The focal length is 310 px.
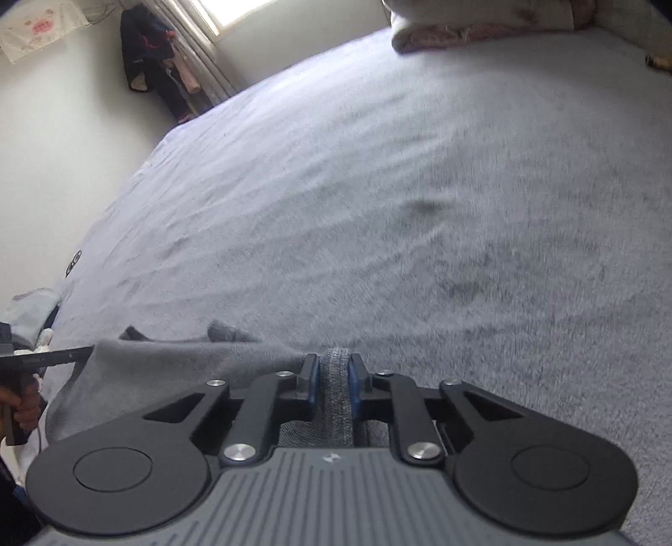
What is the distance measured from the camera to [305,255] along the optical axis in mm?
254

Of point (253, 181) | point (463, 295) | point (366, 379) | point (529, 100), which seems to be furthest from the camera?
point (253, 181)

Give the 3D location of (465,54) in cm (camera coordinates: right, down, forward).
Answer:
(24.8, -42.6, 42.1)

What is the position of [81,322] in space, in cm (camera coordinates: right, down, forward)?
(-49.1, 7.5, 46.3)

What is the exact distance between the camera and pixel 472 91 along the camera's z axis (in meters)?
0.316

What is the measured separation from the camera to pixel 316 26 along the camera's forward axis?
1.697 meters

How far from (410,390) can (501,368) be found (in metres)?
0.078

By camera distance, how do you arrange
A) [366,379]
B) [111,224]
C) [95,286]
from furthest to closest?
[111,224] → [95,286] → [366,379]

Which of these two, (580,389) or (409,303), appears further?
(409,303)

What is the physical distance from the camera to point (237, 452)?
2.17 inches

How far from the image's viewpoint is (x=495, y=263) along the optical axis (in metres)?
0.169

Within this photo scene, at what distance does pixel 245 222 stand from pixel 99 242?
2.694 ft

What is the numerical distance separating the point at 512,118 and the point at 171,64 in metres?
2.527

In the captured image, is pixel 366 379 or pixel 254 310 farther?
pixel 254 310

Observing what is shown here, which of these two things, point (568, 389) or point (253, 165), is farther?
point (253, 165)

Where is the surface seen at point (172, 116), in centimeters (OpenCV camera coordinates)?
(-136.2, -142.9, 213.1)

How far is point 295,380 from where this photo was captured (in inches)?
3.77

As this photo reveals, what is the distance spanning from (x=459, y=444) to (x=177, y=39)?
8.867 feet

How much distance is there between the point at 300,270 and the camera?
24.3 centimetres

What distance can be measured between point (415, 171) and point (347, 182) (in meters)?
0.071

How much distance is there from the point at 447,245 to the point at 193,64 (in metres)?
2.558

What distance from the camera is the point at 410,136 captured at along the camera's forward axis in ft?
0.997

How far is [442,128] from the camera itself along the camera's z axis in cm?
28.9
